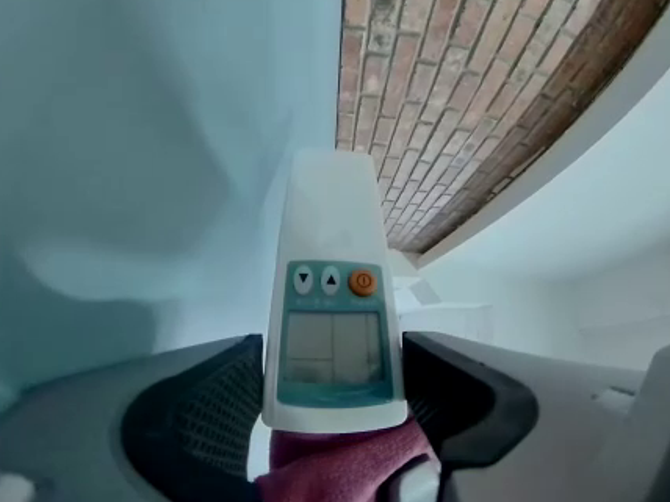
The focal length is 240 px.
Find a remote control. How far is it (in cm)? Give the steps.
Pixel: (331, 297)
Opposite edges: (273, 300), (392, 287)
Span in the image = √((392 − 273)² + (300 − 287)²) = 120 px
Real span ≈ 5.0 cm
Distance from the camera = focal length × real span / span in the image = 240 × 5.0 / 120 = 10.0 cm
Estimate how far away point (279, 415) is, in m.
0.069
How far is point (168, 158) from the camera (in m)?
0.063
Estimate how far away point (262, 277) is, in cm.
19.4
